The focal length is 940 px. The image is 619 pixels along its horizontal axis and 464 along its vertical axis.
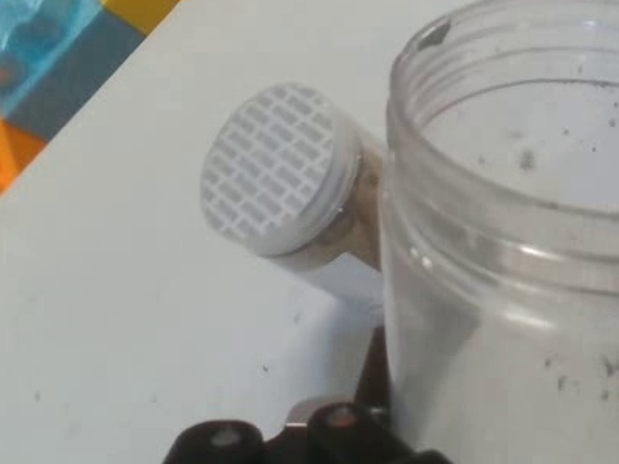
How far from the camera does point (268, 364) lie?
0.466 m

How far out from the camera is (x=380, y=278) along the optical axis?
0.370 m

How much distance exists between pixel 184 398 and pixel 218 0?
26.1 centimetres

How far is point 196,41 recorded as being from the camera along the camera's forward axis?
60.7 cm

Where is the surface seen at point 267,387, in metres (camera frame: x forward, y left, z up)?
(0.461, 0.020, -0.075)

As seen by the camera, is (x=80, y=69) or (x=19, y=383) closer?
(x=19, y=383)

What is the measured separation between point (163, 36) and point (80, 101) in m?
0.321

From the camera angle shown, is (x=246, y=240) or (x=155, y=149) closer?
(x=246, y=240)

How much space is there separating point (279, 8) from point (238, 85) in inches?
2.09

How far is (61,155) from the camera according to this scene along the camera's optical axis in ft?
2.129

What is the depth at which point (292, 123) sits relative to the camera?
1.132 ft

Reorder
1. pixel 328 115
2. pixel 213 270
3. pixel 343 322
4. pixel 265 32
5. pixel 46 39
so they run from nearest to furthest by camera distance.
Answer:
pixel 328 115
pixel 343 322
pixel 213 270
pixel 265 32
pixel 46 39

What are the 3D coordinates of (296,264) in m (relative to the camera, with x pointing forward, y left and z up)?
(0.355, 0.005, -0.012)

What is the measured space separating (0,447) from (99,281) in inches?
4.26

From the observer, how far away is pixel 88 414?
0.531m

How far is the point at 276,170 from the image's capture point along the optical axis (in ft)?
1.119

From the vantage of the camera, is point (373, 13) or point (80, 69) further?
point (80, 69)

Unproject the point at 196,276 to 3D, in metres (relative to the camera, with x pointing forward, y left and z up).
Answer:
(0.522, 0.061, -0.024)

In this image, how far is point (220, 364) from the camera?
0.486m

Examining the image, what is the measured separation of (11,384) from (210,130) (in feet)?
0.631

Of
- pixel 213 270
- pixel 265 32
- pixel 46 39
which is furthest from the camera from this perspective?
pixel 46 39

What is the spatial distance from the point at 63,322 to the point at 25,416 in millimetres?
57

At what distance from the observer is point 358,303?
40.3 cm
